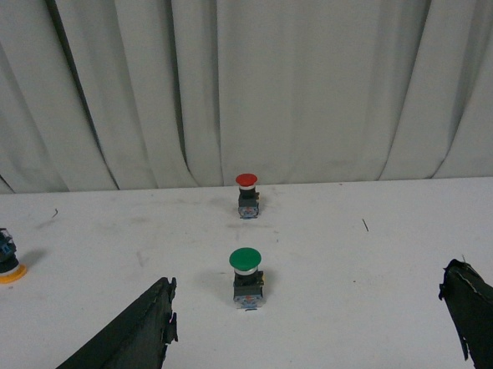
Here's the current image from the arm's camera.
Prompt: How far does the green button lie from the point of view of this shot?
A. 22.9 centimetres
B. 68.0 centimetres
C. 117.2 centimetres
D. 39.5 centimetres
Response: D

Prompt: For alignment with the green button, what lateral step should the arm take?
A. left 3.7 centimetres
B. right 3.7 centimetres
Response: A

